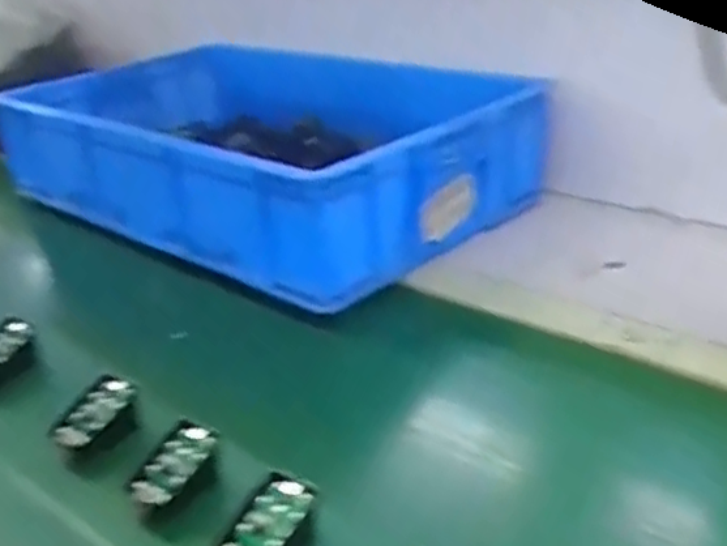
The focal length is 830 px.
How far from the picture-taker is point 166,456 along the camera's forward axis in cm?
59.3

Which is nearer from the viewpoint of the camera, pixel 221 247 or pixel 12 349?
pixel 12 349

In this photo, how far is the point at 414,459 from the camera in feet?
3.050

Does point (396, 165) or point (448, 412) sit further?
point (448, 412)

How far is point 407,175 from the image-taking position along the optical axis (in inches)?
33.37

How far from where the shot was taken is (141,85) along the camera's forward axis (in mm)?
1303

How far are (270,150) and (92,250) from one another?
0.301 metres

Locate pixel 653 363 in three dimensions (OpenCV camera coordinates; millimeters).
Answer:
(243, 76, 710)

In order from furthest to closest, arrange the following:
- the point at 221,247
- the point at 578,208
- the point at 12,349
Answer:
the point at 578,208, the point at 221,247, the point at 12,349

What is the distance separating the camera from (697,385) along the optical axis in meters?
0.687

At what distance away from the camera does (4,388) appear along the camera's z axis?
0.778 meters

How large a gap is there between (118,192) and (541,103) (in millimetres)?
530

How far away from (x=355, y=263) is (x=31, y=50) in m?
1.240

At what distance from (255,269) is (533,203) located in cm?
34.4

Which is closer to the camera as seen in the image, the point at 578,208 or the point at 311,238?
the point at 311,238

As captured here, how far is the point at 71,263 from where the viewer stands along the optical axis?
109.5cm

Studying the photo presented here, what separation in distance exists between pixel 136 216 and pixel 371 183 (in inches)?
14.50

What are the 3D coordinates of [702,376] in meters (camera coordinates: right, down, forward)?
(0.279, 0.085, 0.697)

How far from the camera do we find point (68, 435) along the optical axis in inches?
24.99

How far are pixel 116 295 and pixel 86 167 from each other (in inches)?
6.61

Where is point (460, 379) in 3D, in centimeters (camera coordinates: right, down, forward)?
(11.2, 12.3, 97.3)

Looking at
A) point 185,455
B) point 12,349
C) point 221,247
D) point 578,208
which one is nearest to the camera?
point 185,455

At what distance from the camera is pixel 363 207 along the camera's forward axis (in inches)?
31.08
